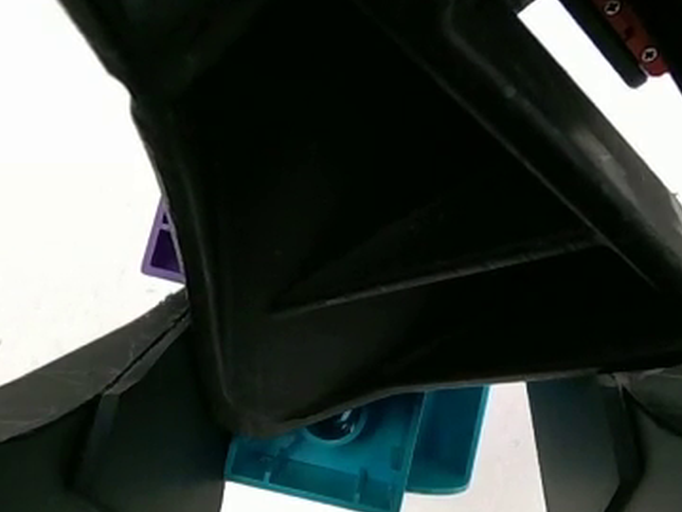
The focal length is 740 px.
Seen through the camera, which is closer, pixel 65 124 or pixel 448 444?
pixel 448 444

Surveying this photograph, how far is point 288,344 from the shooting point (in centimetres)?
10.3

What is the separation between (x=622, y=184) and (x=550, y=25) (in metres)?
0.32

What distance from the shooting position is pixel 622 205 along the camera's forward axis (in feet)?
0.23

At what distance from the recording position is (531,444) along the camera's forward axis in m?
0.36

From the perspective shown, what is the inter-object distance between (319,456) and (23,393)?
6.7 centimetres

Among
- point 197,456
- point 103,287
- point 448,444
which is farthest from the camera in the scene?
point 103,287

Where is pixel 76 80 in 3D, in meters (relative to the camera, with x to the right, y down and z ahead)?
(-0.133, -0.089, 0.382)

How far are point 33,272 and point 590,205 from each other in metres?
0.36

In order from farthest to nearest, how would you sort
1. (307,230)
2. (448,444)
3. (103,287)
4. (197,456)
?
(103,287) > (448,444) > (197,456) > (307,230)

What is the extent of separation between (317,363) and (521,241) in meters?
0.04

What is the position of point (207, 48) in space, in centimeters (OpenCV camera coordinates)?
(-1.3, -2.0, 7.2)

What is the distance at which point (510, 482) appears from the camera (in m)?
0.36

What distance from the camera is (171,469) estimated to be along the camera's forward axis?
0.10 m

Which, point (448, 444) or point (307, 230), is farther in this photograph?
point (448, 444)

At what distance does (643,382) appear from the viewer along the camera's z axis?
0.08m

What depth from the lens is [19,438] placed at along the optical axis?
7.0 centimetres

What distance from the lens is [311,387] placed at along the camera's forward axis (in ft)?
0.36

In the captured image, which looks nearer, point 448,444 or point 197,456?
point 197,456

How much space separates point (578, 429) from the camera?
94 millimetres

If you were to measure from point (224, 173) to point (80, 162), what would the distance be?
0.32 metres

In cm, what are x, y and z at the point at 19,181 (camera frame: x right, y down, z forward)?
(-16.0, -3.8, 38.4)

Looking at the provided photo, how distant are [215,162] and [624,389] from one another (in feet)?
0.17
